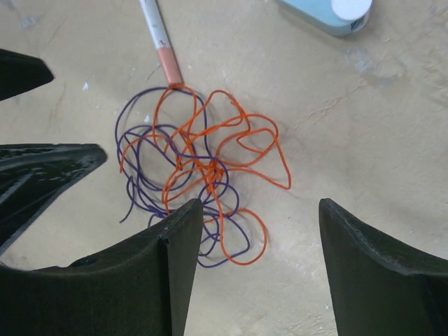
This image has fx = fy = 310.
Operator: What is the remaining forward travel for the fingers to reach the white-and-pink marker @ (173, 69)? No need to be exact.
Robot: Estimated 14 centimeters.
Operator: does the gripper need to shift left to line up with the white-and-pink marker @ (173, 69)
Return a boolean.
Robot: true
